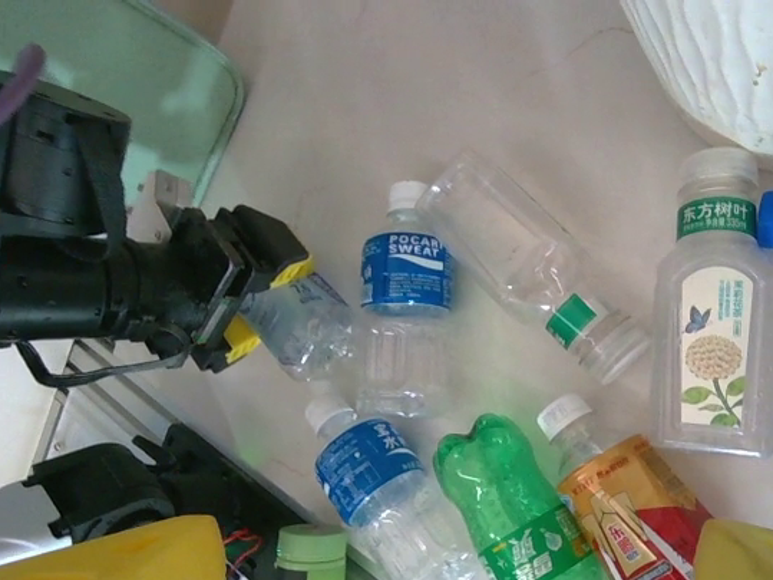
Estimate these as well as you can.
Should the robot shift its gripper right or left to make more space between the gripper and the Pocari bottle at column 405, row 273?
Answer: right
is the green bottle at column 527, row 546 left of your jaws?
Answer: no
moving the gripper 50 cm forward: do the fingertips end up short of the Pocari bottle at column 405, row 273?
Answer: no
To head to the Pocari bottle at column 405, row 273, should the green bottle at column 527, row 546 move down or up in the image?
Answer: up
